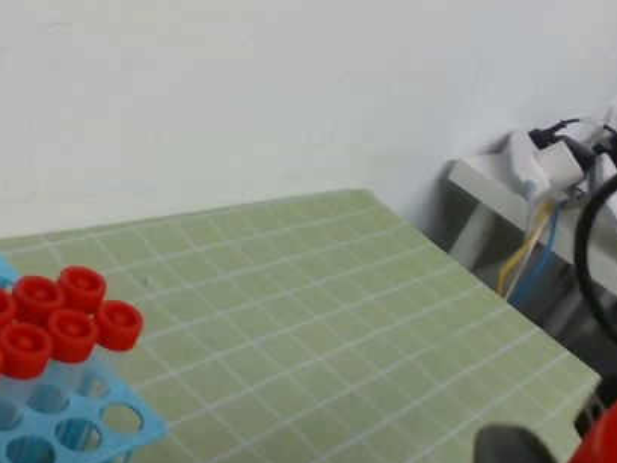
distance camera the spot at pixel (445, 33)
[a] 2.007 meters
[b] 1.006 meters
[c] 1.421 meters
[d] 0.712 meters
[b]
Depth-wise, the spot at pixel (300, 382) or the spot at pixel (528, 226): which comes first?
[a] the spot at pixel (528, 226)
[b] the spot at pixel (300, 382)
[b]
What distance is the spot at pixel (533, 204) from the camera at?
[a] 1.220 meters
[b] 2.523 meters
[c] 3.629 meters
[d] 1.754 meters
[a]
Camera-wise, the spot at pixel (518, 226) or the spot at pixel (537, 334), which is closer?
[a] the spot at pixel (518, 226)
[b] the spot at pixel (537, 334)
[b]
